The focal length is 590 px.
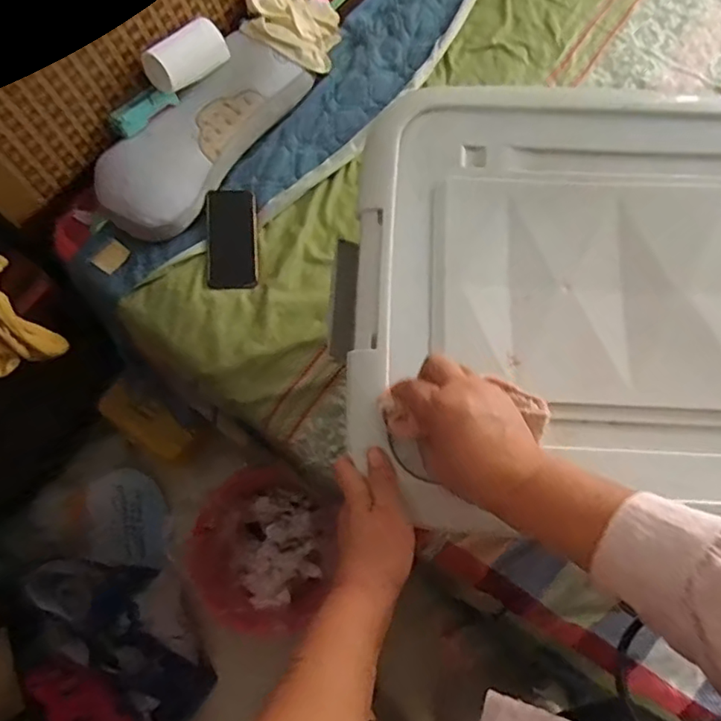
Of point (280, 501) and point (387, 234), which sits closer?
point (387, 234)

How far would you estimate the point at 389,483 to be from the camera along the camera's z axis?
1.575 ft

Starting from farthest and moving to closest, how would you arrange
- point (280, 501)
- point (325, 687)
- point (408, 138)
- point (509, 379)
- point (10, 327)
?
point (280, 501)
point (10, 327)
point (408, 138)
point (509, 379)
point (325, 687)

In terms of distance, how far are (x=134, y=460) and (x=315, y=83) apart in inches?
32.45

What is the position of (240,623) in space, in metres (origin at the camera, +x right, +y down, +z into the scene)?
(-0.210, 0.460, 1.024)

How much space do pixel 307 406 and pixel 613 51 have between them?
0.87 metres

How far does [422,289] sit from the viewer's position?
0.56 meters

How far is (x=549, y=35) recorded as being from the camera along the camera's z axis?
108.0 cm

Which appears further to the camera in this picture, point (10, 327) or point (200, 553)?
point (200, 553)

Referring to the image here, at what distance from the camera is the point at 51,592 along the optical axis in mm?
1002

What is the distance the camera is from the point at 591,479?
1.297 ft

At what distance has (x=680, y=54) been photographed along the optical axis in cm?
108.4

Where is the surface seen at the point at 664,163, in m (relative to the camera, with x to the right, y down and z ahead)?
(0.305, -0.198, 0.589)

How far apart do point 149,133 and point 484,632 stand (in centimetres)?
105.7

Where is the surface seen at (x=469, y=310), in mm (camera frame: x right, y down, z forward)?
(103, -47, 552)

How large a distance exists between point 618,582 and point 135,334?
78.6 cm

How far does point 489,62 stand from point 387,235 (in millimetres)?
684

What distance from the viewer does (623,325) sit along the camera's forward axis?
0.55 metres

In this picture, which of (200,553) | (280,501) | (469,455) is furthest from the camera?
(280,501)

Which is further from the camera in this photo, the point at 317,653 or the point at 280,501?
the point at 280,501

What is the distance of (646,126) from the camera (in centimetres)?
60.3

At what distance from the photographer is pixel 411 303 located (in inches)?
21.63

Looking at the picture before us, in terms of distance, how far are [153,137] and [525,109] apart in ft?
1.98
